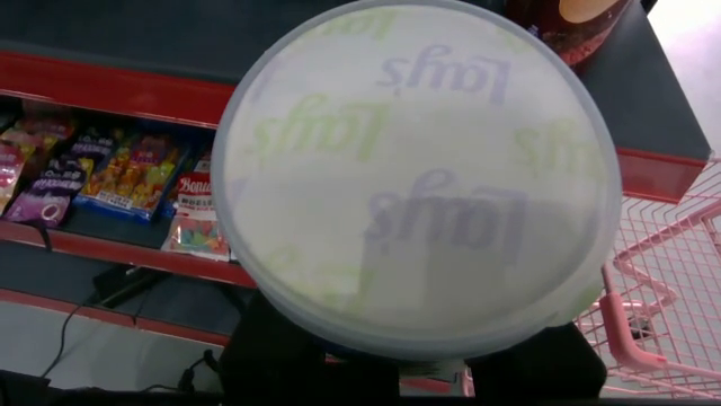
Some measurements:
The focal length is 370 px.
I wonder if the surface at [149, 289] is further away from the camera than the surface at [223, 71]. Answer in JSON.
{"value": true}
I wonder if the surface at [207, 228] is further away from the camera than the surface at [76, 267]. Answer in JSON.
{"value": false}
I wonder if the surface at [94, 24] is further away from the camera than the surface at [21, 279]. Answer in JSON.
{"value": false}
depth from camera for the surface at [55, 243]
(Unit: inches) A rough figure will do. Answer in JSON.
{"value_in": 28}
